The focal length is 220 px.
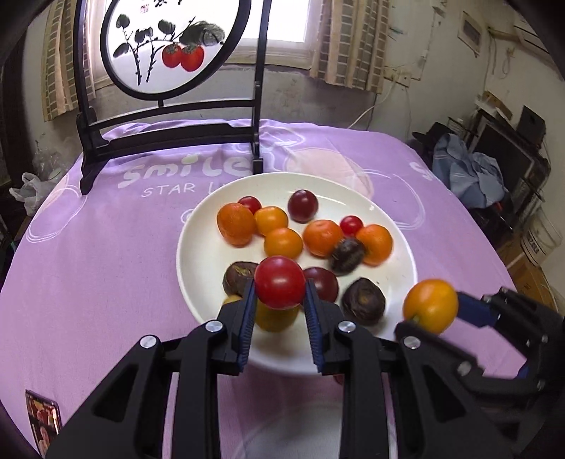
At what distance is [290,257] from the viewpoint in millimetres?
208

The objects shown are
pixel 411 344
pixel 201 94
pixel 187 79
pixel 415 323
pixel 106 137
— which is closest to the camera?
pixel 411 344

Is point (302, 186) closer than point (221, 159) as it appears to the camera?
Yes

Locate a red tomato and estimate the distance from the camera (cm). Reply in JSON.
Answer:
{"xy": [280, 282], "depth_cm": 10.7}

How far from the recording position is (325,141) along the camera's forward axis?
1.418 ft

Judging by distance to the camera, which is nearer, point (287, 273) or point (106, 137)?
point (287, 273)

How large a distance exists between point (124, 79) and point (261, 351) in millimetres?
466

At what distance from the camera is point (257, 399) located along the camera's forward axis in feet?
0.452

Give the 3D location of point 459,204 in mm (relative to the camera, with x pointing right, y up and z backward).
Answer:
(412, 64, -367)

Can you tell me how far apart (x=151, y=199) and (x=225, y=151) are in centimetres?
17.0

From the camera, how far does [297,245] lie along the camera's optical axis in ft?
0.693

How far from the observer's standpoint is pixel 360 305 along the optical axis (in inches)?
6.96

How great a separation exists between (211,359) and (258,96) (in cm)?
35.4

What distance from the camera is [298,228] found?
10.49 inches

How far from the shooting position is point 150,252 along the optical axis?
0.219 metres

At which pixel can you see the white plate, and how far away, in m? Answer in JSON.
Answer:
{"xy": [198, 226], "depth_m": 0.223}

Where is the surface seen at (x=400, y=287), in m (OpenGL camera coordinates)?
(0.132, -0.060, -0.202)

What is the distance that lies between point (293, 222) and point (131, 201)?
0.240 meters

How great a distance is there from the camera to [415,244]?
0.269 metres
